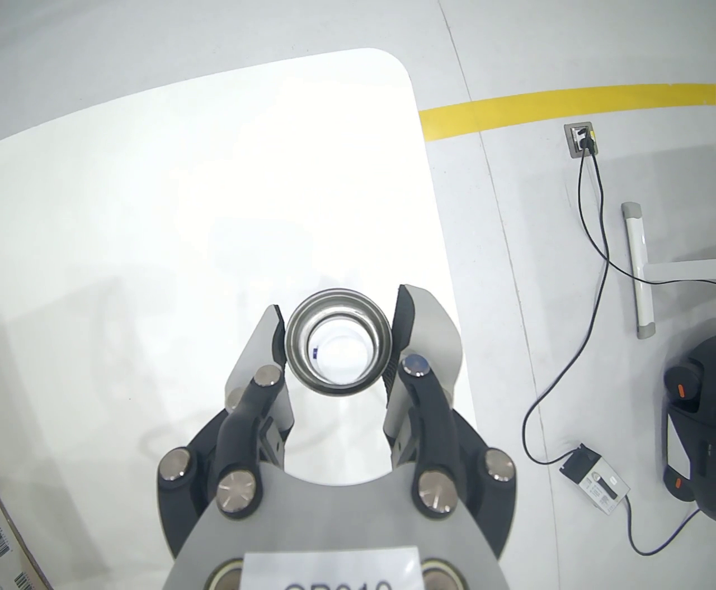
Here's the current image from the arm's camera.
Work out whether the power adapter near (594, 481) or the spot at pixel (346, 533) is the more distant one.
power adapter near (594, 481)
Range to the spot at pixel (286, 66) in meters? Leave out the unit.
0.179
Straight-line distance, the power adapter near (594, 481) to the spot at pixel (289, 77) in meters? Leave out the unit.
1.440
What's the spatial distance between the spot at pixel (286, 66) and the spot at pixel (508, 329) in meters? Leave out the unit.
0.948
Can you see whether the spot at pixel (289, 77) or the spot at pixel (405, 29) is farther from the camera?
spot at pixel (405, 29)
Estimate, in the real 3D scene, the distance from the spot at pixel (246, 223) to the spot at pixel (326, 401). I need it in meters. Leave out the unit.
0.139
